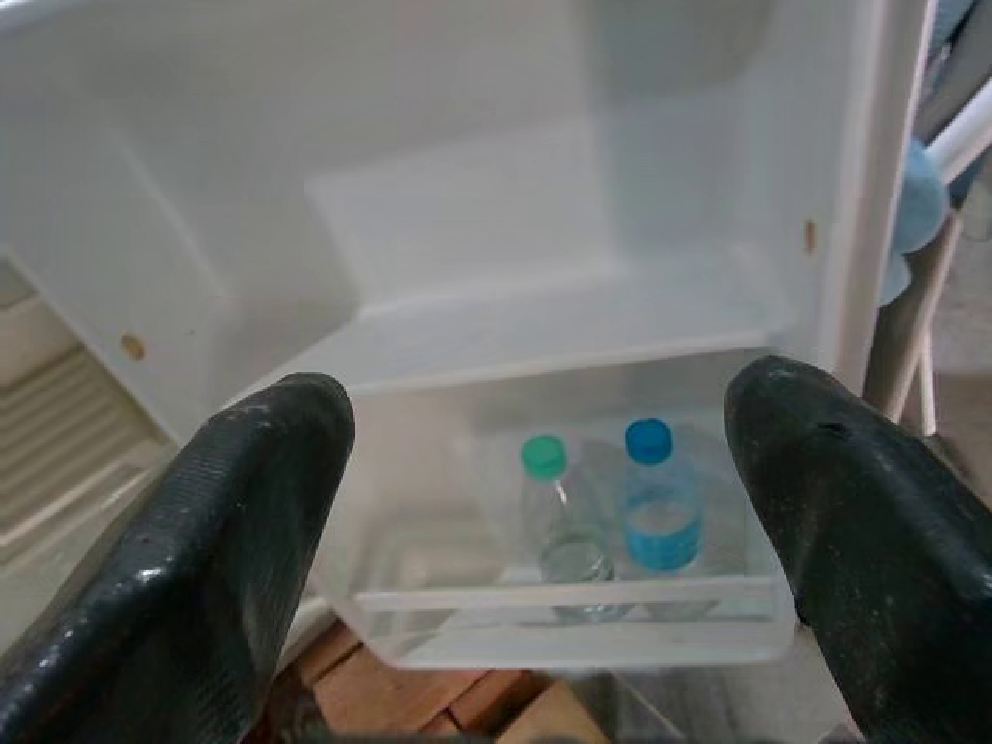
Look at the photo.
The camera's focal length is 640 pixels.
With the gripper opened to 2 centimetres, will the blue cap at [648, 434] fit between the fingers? No
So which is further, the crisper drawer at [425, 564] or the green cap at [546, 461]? The crisper drawer
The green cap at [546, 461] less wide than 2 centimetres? No
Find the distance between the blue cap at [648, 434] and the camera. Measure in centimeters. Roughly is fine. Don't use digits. Forty-one centimetres
